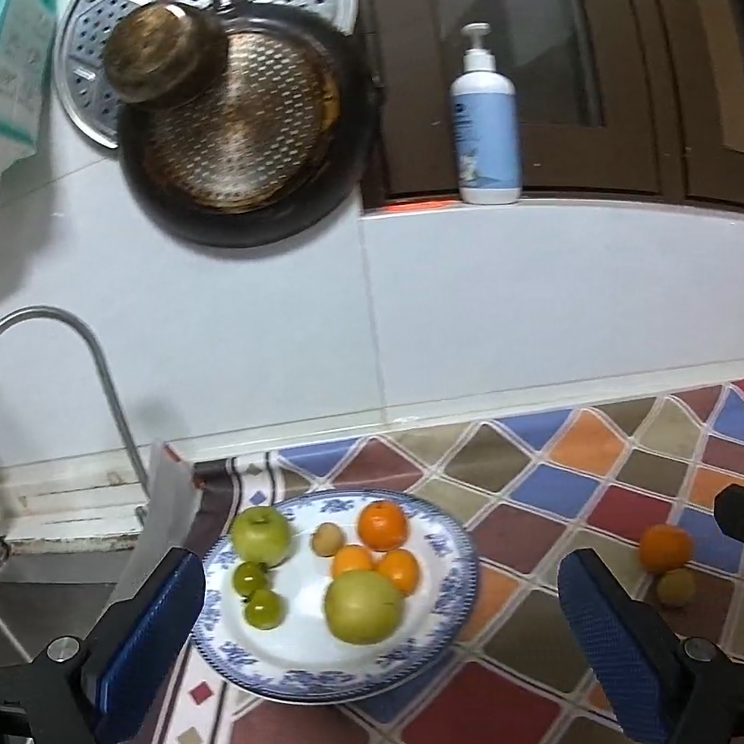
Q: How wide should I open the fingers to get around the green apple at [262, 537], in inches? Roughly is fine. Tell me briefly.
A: For the green apple at [262, 537], the width is 2 inches.
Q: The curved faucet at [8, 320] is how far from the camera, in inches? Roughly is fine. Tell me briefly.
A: Seen from the camera, the curved faucet at [8, 320] lies at a depth of 10 inches.
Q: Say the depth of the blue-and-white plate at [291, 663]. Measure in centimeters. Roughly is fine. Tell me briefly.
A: From the viewpoint of this photo, the blue-and-white plate at [291, 663] is 27 centimeters away.
